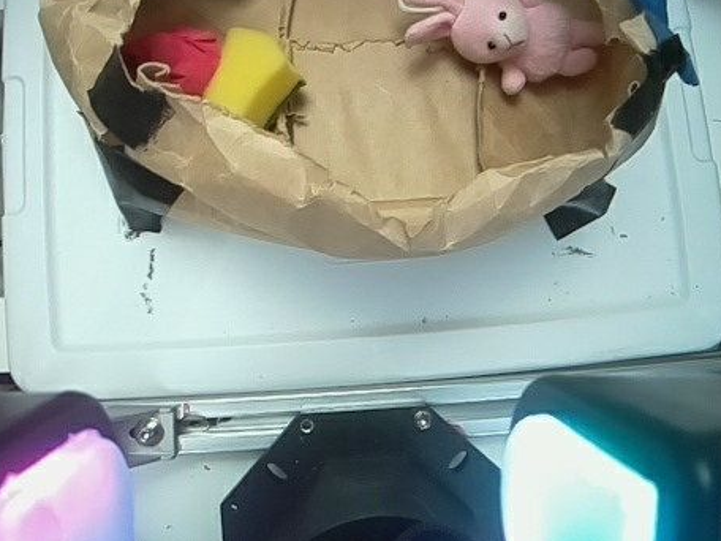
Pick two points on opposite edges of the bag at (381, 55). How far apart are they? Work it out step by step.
Actual size ~ 24.1 cm
Endpoints: (52, 55), (682, 55)
Size in the image = 682 - 52 = 630 px
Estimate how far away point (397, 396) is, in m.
0.287
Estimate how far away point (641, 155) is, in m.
0.297
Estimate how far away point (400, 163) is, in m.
0.292
